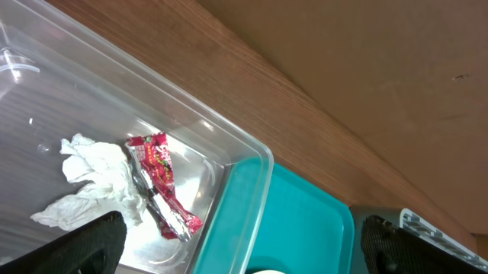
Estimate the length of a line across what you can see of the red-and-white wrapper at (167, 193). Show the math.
Real size ≈ 13.1 cm
Edges: (144, 136), (186, 239)
Apparent size = √((186 - 144)² + (239 - 136)²) = 111 px
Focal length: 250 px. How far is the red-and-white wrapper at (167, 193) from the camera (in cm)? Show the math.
Depth = focal length × real size / apparent size = 250 × 13.1 / 111 = 29.5 cm
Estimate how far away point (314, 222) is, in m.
0.454
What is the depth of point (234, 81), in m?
0.428
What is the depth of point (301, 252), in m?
0.422
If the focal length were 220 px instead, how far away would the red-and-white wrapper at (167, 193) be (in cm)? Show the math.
Depth = focal length × real size / apparent size = 220 × 13.1 / 111 = 26.0 cm
